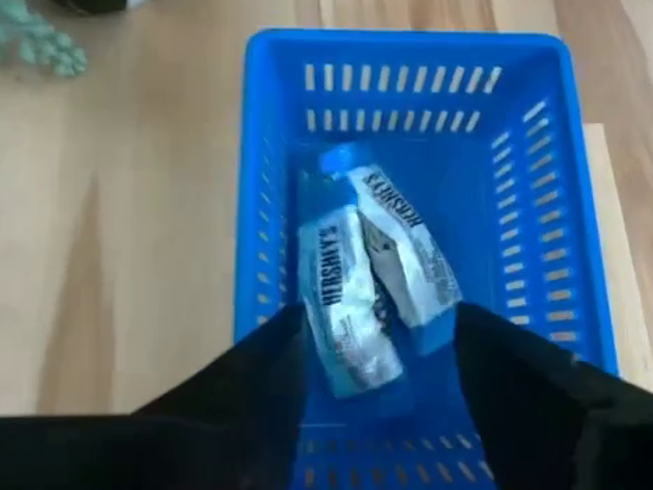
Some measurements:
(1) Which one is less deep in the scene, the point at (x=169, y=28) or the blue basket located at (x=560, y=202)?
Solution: the blue basket located at (x=560, y=202)
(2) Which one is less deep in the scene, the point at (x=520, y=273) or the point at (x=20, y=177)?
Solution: the point at (x=520, y=273)
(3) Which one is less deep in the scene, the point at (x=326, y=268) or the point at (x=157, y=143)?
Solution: the point at (x=326, y=268)
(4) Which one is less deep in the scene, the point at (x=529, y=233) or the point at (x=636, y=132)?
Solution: the point at (x=529, y=233)
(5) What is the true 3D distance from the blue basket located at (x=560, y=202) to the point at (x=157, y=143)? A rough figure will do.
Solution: 17cm
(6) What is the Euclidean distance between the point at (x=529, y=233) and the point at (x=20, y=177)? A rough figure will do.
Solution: 22cm
